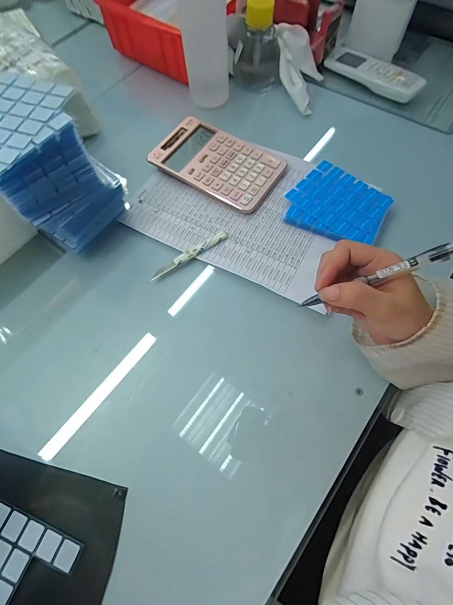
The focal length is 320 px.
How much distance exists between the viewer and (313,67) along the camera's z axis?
0.527 m

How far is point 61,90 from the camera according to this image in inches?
12.77

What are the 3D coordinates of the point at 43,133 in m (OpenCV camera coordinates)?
(-0.172, -0.158, 0.300)

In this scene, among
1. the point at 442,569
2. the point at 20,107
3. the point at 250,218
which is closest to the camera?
the point at 442,569

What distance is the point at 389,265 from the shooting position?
0.869ft

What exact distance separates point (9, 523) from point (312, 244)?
42.6 cm

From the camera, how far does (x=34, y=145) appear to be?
296mm

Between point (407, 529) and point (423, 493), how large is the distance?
3.0cm

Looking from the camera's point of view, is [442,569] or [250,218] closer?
[442,569]

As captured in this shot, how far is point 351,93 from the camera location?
51.0 centimetres

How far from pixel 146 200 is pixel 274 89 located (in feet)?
0.965

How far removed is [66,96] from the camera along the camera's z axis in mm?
322

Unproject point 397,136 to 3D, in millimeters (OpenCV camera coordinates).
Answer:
(270, -262, 505)

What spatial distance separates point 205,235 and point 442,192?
0.475m

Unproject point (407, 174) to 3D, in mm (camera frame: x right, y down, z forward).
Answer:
(320, -227, 565)

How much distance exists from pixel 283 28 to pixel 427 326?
517mm

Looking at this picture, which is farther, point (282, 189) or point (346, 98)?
point (346, 98)

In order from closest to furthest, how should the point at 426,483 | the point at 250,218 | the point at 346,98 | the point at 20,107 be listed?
the point at 426,483
the point at 20,107
the point at 250,218
the point at 346,98

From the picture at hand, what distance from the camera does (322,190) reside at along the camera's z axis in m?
0.422

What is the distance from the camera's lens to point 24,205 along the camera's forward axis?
1.073 ft

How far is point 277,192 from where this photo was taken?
43.7 cm

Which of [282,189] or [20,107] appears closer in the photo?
[20,107]

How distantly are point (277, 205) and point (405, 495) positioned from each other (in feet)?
1.117
